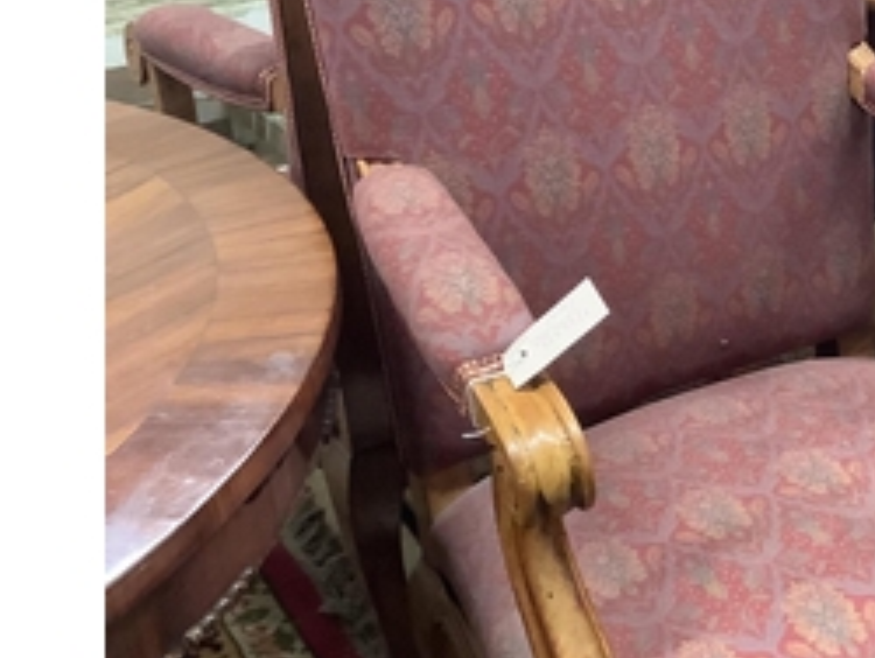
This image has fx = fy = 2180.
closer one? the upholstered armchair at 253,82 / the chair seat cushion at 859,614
the chair seat cushion
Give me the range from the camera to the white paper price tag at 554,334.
141 cm
